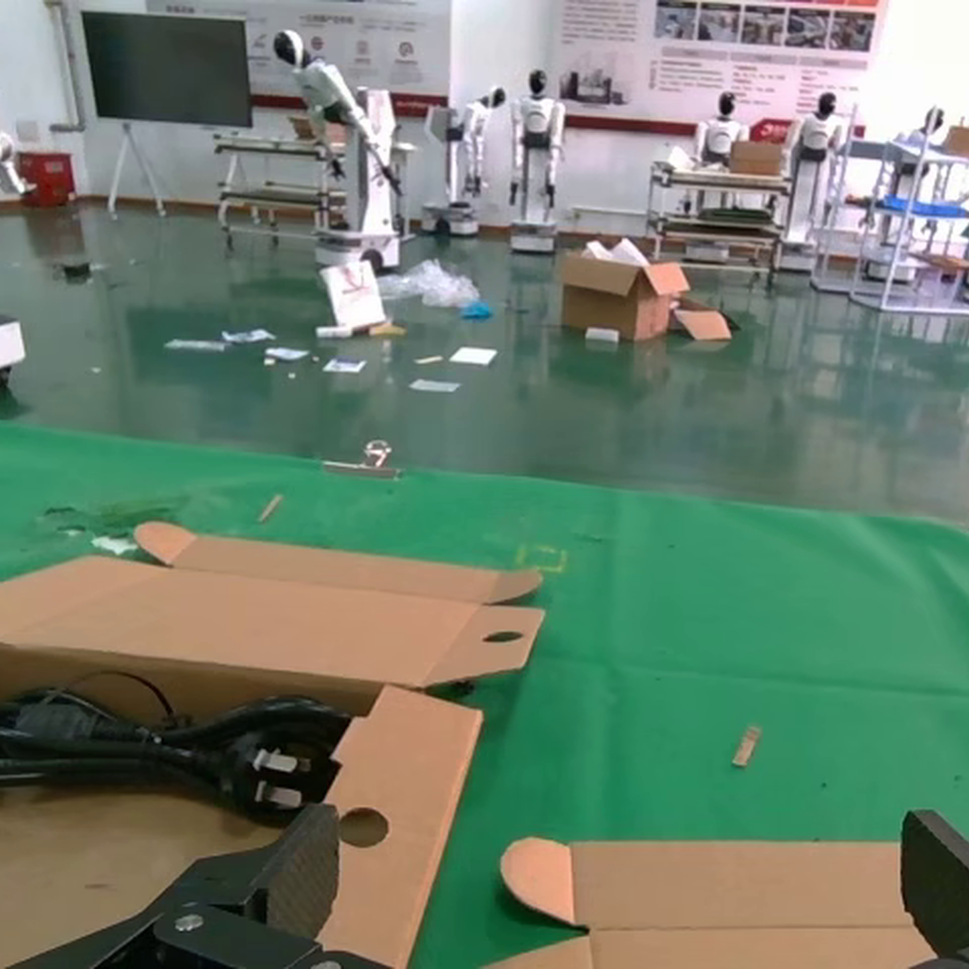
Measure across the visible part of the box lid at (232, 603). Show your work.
Actual size ≈ 32.0 cm
Edge pixels: (9, 580), (535, 635)
Apparent size = √((535 − 9)² + (635 − 580)²) = 529 px
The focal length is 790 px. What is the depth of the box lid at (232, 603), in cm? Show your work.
Depth = focal length × actual size ÷ apparent size = 790 × 32.0 ÷ 529 = 47.8 cm
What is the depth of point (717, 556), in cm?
64.5
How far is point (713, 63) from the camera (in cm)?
531.7
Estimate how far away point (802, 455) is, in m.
2.902
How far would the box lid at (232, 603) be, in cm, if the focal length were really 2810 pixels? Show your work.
Depth = focal length × actual size ÷ apparent size = 2810 × 32.0 ÷ 529 = 170.0 cm
